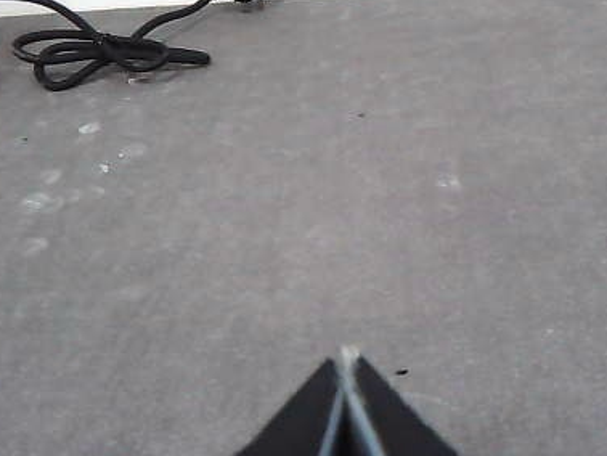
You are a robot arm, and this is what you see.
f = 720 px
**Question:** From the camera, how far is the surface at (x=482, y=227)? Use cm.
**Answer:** 36.5

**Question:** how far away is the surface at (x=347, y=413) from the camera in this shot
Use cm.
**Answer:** 10.7

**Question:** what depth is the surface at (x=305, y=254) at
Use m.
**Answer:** 0.357

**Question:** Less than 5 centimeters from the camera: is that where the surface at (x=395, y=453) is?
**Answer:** nope

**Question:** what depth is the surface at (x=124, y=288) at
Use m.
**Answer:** 0.346

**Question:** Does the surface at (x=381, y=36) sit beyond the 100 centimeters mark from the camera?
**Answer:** nope

